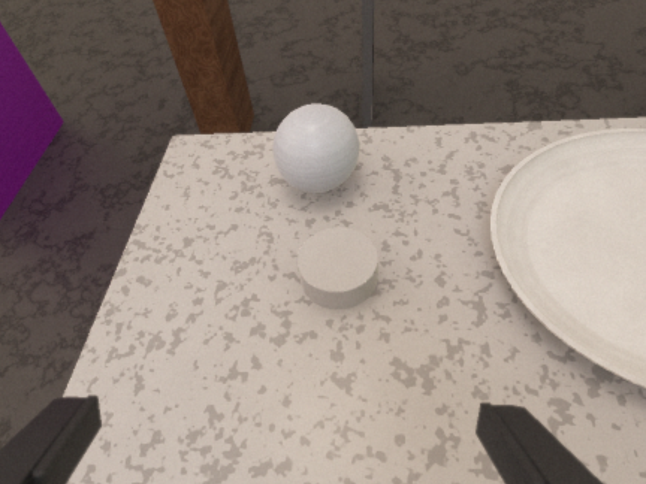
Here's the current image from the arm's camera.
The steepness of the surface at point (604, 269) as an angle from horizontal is 0°.
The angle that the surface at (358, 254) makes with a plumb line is 90°.
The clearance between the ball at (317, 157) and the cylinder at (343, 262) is 0.04 metres.
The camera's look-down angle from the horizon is 51°.
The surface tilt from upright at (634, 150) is 65°.
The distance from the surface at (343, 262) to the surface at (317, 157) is 0.08 metres.
